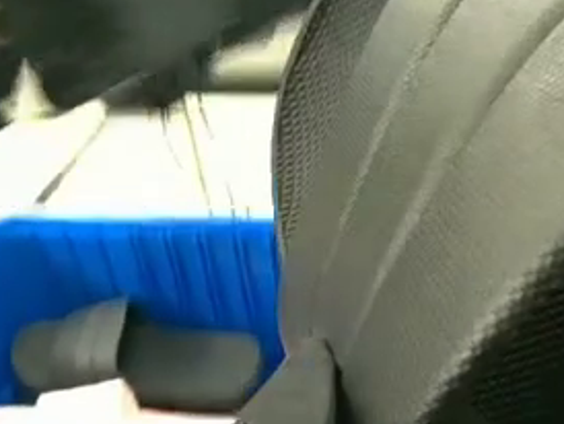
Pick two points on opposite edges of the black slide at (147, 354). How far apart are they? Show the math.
Real size ≈ 23.0 cm
Edge pixels: (16, 337), (261, 370)
Apparent size = sqrt((261 - 16)^2 + (370 - 337)^2) = 247 px
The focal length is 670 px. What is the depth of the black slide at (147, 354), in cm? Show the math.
Distance from the camera = focal length * real size / apparent size = 670 * 23.0 / 247 = 62.4 cm
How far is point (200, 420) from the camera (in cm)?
56.0
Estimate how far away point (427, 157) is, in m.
0.090
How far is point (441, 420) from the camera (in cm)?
7.4
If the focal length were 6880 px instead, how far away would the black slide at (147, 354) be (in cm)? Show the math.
Distance from the camera = focal length * real size / apparent size = 6880 * 23.0 / 247 = 640.6 cm
